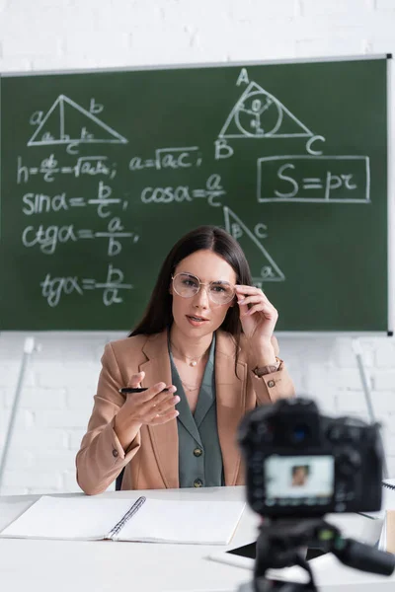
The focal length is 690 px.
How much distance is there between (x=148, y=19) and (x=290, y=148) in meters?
0.78

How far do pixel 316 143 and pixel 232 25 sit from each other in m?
0.58

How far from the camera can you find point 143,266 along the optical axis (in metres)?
2.73

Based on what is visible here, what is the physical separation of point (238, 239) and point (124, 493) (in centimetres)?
133

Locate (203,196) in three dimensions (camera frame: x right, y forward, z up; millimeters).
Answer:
(25, 2703, 388)

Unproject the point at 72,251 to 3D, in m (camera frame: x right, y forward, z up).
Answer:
(-0.50, 2.78, 0.18)

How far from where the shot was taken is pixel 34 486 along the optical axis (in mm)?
2861

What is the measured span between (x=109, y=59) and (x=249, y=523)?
2071 mm

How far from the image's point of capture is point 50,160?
281 cm

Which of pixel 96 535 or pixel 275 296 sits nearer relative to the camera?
pixel 96 535

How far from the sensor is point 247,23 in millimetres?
2711

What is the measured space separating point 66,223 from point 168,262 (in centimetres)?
100

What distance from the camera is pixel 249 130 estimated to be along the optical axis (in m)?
2.68

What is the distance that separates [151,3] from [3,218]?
3.44 feet

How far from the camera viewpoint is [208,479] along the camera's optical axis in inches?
70.4

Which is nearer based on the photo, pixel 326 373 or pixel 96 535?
pixel 96 535

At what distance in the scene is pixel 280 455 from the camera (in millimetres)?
667

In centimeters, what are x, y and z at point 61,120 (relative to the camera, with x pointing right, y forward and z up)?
(-55, 280, 71)

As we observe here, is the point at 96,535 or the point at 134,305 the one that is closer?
the point at 96,535

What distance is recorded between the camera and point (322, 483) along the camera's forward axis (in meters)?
0.67

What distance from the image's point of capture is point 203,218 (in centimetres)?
270
